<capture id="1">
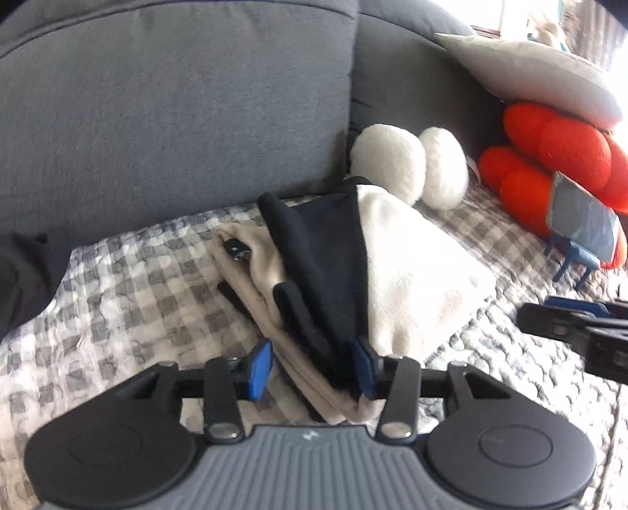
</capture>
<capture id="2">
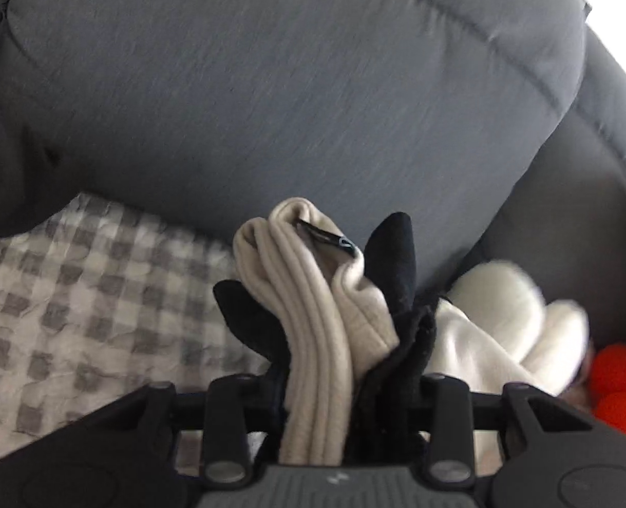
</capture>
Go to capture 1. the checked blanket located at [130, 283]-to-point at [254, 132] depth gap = 6.5 cm
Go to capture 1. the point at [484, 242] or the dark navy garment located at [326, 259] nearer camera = The dark navy garment located at [326, 259]
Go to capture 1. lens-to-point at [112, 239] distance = 28.2 cm
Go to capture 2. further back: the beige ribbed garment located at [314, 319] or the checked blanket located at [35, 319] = The checked blanket
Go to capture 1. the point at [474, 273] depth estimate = 23.6 cm
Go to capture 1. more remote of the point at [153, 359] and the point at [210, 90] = The point at [210, 90]
